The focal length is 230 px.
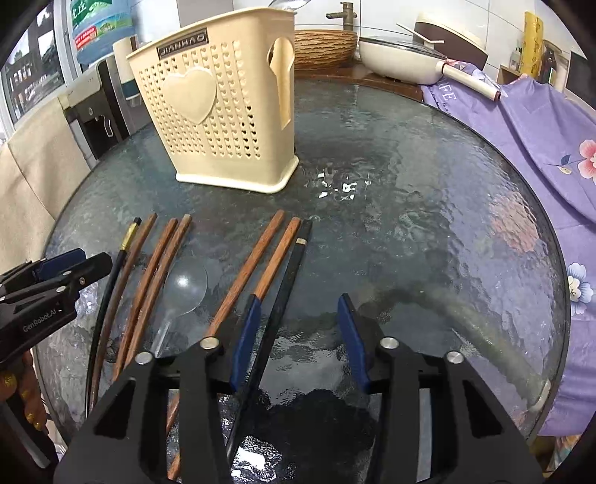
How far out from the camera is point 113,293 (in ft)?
0.48

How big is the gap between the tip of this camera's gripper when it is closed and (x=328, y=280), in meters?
0.03

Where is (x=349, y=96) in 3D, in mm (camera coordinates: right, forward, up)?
(104, 391, 292)

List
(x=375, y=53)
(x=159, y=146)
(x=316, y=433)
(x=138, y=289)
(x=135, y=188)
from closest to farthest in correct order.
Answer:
(x=316, y=433) → (x=138, y=289) → (x=135, y=188) → (x=159, y=146) → (x=375, y=53)

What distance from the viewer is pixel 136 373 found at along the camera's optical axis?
0.05m

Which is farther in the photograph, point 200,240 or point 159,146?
point 159,146

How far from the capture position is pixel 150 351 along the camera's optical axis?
0.387 ft

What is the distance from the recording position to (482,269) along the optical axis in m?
0.14

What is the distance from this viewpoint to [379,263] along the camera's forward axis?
156 millimetres

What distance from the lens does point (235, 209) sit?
0.20 m

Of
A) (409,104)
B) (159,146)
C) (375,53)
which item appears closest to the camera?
(159,146)

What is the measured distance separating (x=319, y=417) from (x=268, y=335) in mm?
58

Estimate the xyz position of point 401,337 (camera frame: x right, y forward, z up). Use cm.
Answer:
(6.4, 12.2, -6.0)

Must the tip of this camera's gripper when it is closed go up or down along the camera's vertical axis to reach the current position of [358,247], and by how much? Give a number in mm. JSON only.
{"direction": "up", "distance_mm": 31}

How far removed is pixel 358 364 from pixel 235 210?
0.16 m

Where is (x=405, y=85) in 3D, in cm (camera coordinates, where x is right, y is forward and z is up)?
(30.7, 49.0, 44.4)

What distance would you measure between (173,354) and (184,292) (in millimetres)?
45

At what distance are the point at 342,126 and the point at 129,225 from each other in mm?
300

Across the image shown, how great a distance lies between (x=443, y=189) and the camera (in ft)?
0.67

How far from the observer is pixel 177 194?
21.6cm

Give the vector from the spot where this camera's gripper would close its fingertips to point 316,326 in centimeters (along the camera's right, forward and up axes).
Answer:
(1.0, 0.2, -1.5)

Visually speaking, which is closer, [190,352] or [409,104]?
[190,352]

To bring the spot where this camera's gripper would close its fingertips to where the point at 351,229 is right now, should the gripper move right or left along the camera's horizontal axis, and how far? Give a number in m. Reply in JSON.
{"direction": "right", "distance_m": 0.041}

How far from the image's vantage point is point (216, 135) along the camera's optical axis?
16.8 centimetres

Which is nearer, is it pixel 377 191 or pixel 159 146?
pixel 377 191

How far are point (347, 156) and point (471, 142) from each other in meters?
0.26
